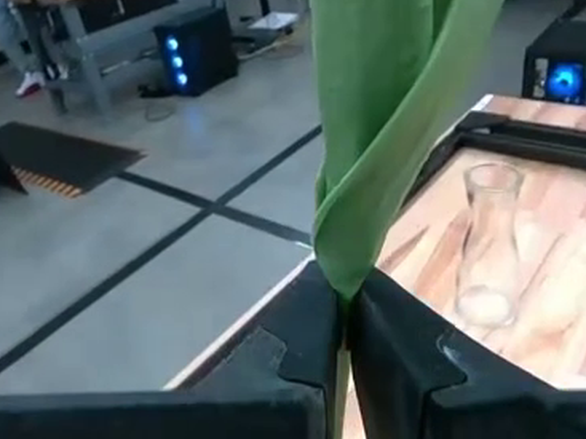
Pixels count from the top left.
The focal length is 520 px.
the surface at column 339, row 261 distance to camera	0.094 metres
nearest to cam (the surface at column 288, row 336|the surface at column 347, row 361)	the surface at column 288, row 336
sensor-to-surface at column 275, row 259 distance	1.979 metres
the surface at column 339, row 261 to the surface at column 347, row 361 straight line	0.018 metres
